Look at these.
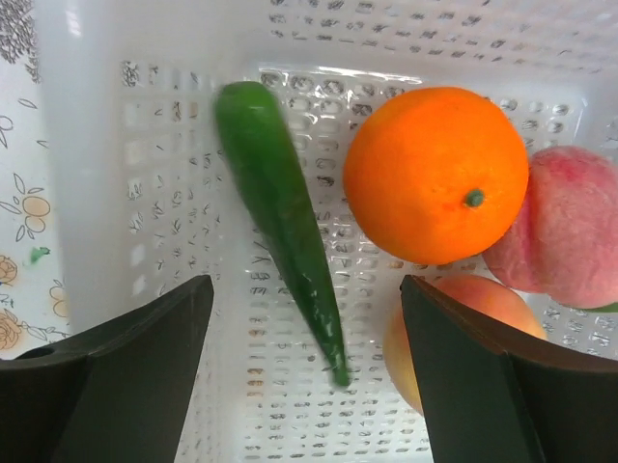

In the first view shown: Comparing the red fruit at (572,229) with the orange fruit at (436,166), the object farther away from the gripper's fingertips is the red fruit.
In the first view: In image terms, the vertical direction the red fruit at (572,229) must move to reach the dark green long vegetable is up.
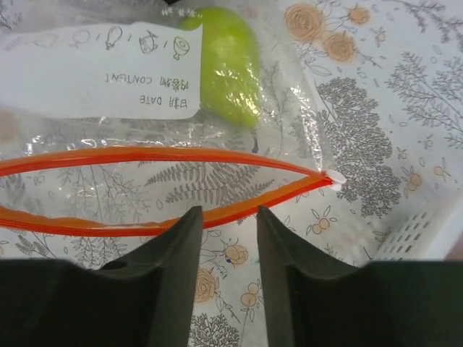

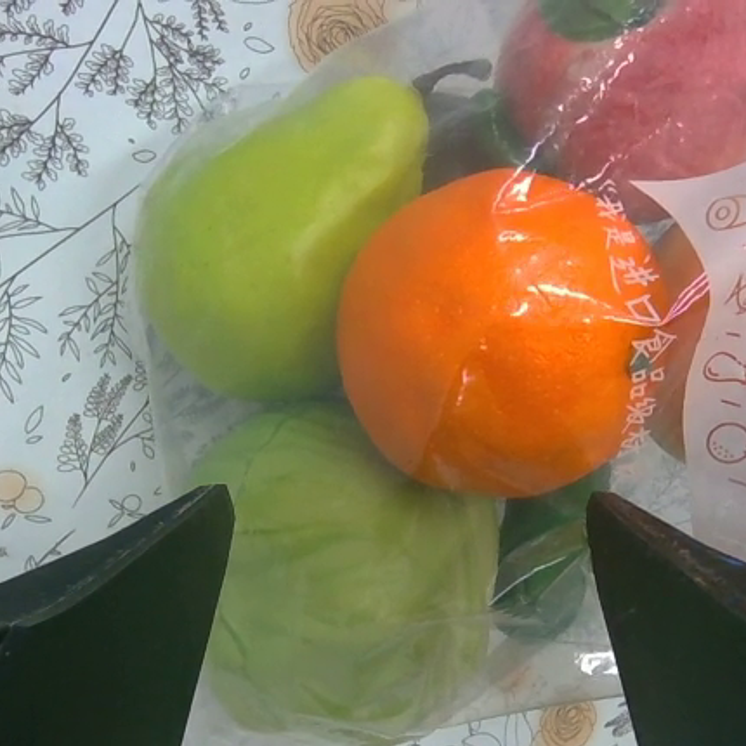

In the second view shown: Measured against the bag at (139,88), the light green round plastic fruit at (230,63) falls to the right in the image.
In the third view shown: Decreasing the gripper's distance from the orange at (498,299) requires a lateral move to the right.
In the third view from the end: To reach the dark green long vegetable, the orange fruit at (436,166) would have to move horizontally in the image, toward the left.
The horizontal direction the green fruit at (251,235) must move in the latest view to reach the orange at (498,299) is right.
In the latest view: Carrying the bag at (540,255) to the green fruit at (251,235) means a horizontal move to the left in the frame.
